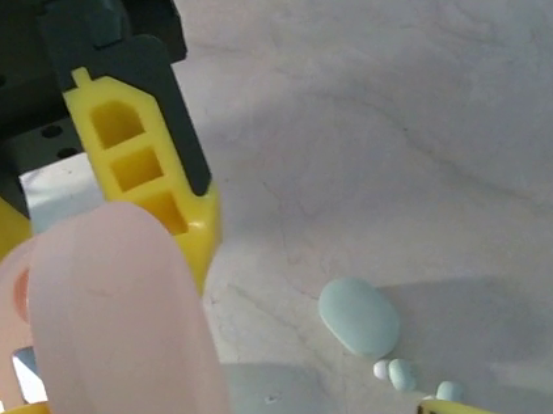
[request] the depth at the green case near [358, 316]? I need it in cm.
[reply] That's 34.2 cm.
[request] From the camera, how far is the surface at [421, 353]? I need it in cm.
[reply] The surface at [421, 353] sits about 34.7 cm away.
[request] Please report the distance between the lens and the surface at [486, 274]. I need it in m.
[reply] 0.366 m, roughly.
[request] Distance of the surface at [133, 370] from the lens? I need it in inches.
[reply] 2.9 in, roughly.
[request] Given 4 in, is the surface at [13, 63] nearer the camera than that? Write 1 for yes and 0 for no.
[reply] 0
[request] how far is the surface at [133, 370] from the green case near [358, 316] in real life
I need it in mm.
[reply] That's roughly 282 mm.
